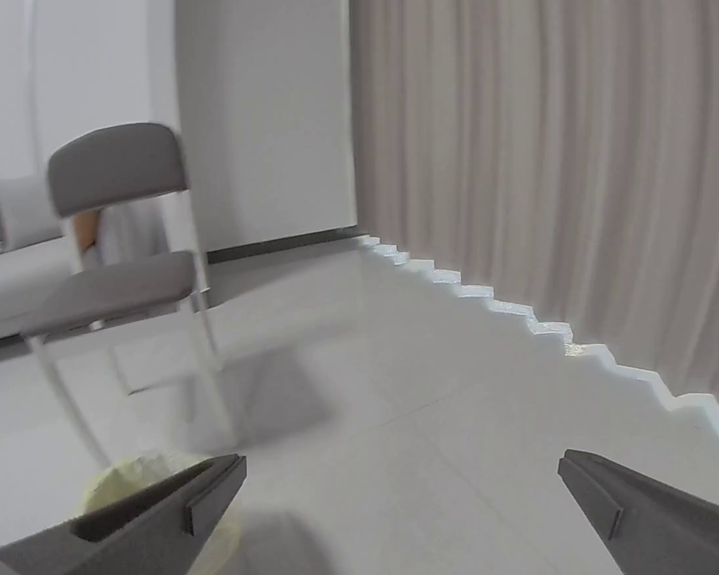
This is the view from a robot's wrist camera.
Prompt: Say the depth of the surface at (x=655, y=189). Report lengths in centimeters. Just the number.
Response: 71.4

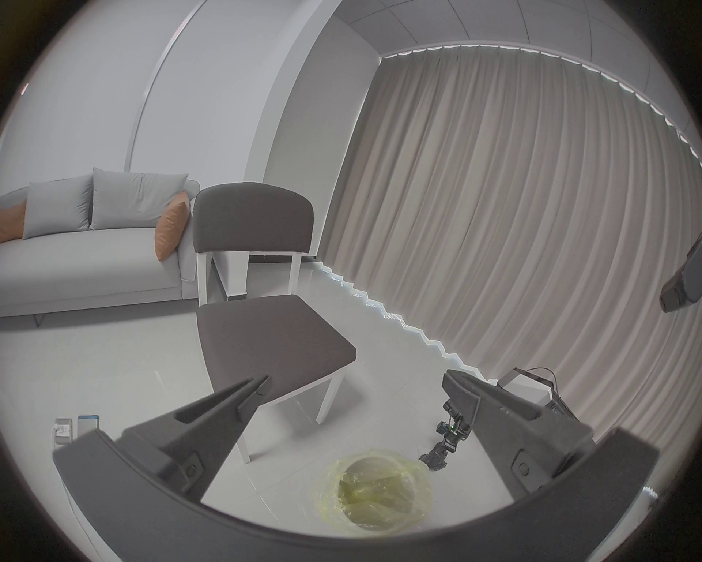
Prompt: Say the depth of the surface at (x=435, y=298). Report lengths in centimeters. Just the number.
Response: 151.6

